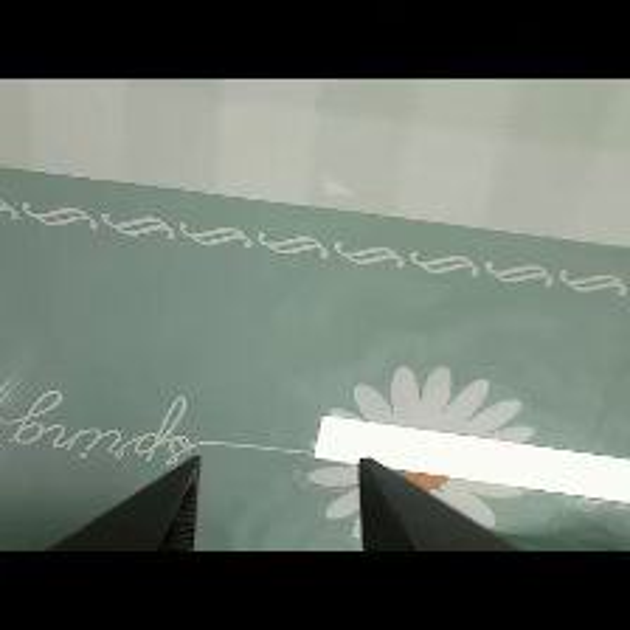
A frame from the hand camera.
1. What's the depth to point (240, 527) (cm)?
I'd estimate 37.9 centimetres.
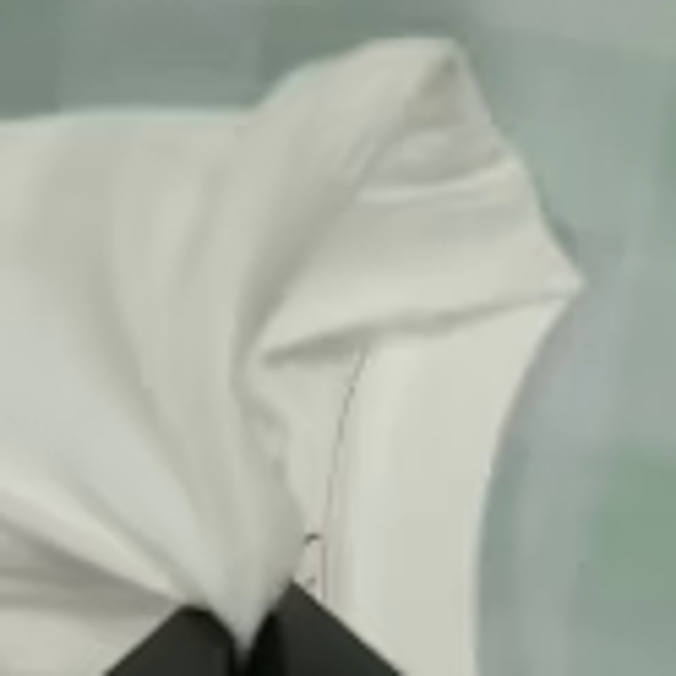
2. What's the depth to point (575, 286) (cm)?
I'd estimate 25.3 centimetres.
